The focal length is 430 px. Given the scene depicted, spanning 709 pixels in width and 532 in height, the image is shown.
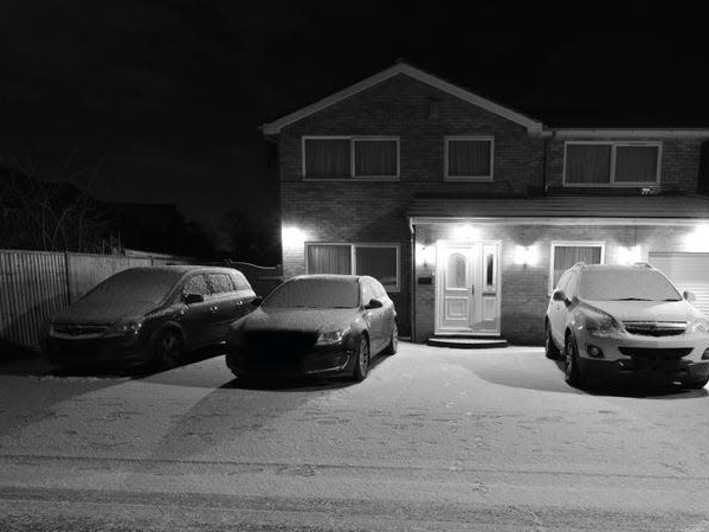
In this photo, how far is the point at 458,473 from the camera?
3781 millimetres

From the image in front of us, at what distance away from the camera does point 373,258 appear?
39.7 feet

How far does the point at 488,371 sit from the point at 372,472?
4.30m

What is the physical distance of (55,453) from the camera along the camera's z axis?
439 cm

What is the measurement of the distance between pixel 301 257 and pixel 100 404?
7.03 metres

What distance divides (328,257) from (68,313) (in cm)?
633

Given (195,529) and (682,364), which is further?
(682,364)

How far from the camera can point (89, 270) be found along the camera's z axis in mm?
10646

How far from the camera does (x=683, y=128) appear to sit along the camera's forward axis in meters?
11.4

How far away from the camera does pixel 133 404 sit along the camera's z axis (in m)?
5.79

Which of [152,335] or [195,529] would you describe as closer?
[195,529]

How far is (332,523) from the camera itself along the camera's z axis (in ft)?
10.1

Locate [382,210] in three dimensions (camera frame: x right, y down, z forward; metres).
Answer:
(0.82, -1.56, 12.09)

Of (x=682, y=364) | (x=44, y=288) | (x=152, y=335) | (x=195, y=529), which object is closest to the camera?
(x=195, y=529)

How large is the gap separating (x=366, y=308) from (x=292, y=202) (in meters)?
5.84

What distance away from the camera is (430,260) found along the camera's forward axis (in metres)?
10.4

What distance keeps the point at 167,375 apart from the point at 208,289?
2.08 metres

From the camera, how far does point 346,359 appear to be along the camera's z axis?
654cm

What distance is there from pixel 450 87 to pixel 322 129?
374 centimetres

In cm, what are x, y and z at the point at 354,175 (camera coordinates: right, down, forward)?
(3, -254, 1222)

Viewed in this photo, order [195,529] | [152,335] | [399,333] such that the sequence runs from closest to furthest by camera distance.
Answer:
[195,529] → [152,335] → [399,333]

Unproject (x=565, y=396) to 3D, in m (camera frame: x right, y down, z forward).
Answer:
(3.02, 1.85, 6.00)

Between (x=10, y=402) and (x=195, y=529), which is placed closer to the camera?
(x=195, y=529)
